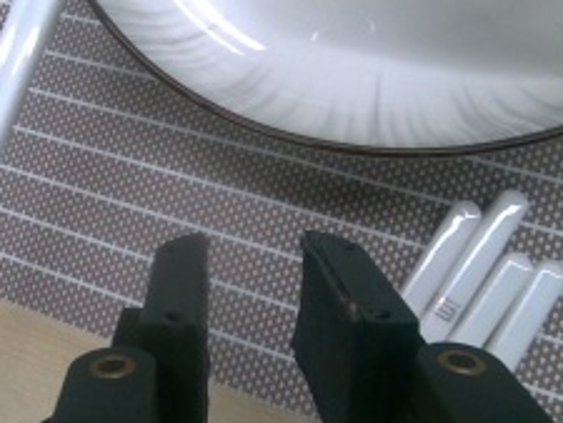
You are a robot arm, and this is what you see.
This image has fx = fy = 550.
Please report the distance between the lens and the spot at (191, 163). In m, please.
0.154 m

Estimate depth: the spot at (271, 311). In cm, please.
14.6 cm

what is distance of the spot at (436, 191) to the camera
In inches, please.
5.8 in

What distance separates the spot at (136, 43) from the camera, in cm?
12.7 cm

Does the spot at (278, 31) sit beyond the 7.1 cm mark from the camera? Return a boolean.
True

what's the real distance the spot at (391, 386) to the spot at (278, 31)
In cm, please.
10.7 cm

